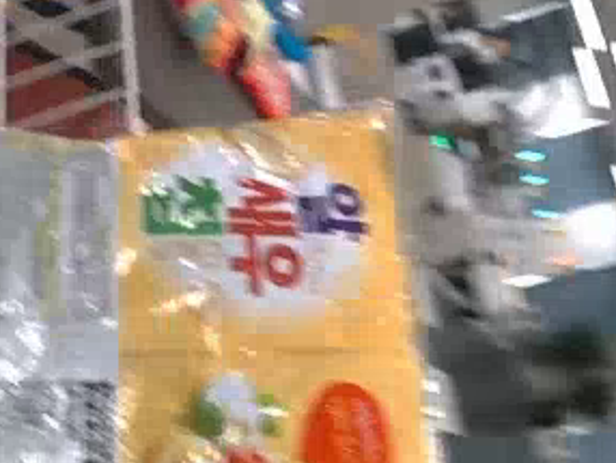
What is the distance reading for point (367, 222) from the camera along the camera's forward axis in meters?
0.330

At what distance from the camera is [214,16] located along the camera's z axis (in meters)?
1.280

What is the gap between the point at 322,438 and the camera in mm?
299

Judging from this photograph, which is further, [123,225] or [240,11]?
[240,11]

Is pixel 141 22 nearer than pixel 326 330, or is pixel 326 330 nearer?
pixel 326 330

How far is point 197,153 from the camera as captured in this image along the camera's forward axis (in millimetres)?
313

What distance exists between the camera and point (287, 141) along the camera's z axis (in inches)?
13.07

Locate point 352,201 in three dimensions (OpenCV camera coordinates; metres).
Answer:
(0.016, -0.012, 0.331)

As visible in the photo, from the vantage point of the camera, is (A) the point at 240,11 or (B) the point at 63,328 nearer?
(B) the point at 63,328

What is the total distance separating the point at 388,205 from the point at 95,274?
0.119m

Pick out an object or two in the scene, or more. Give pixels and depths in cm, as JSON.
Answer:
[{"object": "yellow bag", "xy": [266, 356], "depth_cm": 29.7}]

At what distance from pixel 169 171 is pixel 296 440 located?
104 millimetres

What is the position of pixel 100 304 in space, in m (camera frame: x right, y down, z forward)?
(-0.071, 0.025, 0.286)

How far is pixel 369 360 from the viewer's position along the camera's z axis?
0.310 meters

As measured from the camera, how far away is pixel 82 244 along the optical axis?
0.954 feet

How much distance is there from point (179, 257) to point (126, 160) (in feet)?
0.135

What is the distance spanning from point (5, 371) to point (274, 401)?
0.090m

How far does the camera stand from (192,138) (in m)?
0.315
